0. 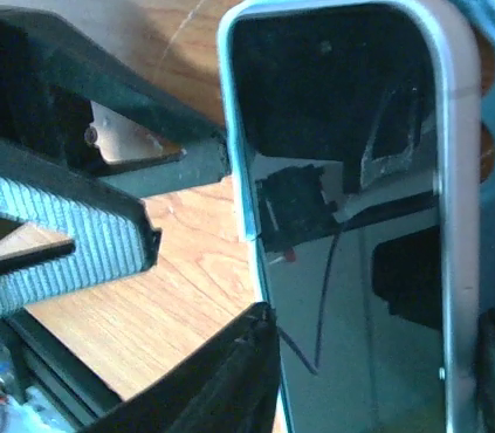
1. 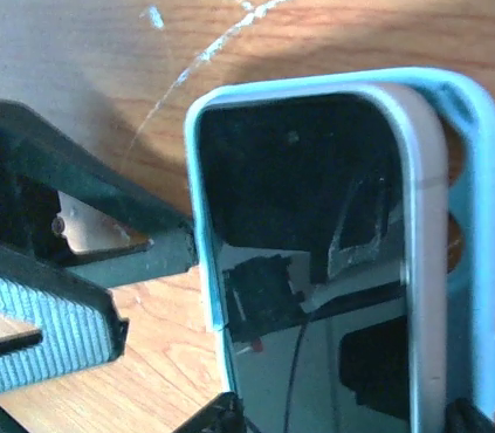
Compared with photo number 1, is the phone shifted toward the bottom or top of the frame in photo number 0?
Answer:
top
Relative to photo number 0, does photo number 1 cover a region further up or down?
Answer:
up
